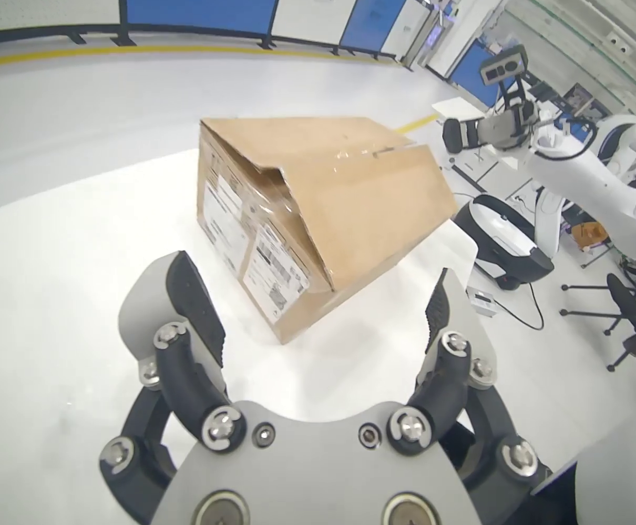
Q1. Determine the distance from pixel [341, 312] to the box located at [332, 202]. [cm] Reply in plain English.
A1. The actual distance between pixel [341, 312] and the box located at [332, 202] is close to 21.4 cm.

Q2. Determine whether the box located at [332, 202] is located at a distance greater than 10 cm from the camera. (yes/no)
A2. Yes.

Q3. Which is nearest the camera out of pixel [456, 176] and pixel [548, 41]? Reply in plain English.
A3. For pixel [456, 176] versus pixel [548, 41], closer to the camera is pixel [456, 176].

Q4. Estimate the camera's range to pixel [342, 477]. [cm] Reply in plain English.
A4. Pixel [342, 477] sits 5.1 cm from the camera.

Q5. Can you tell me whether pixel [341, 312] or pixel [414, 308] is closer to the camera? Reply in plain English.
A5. Of pixel [341, 312] and pixel [414, 308], the shallower in depth is pixel [341, 312].

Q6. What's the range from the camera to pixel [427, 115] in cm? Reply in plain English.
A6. The camera sees pixel [427, 115] at a depth of 354.1 cm.

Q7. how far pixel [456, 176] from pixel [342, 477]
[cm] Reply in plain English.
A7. The straight-line distance between pixel [456, 176] and pixel [342, 477] is 322.8 cm.

